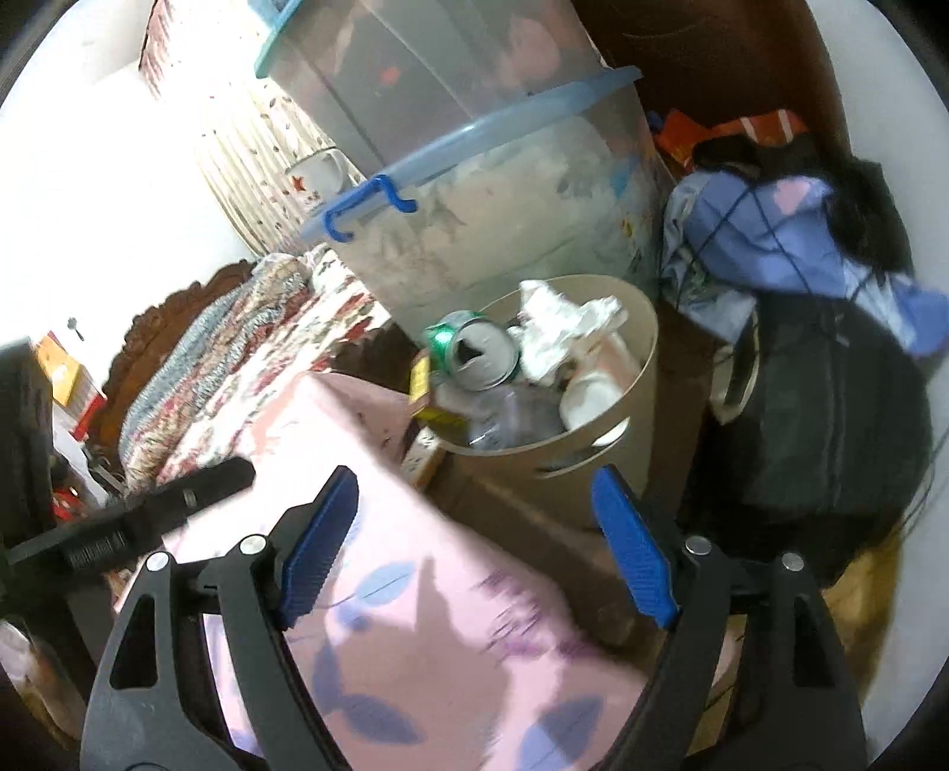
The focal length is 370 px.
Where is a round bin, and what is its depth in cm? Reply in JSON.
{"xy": [522, 470], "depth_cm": 24.9}
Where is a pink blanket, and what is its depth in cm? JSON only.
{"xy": [436, 654], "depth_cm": 14.2}
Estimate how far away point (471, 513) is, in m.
0.48
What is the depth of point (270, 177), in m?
1.41
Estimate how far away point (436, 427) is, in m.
0.29
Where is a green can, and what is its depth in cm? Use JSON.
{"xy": [475, 351], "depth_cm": 28.4}
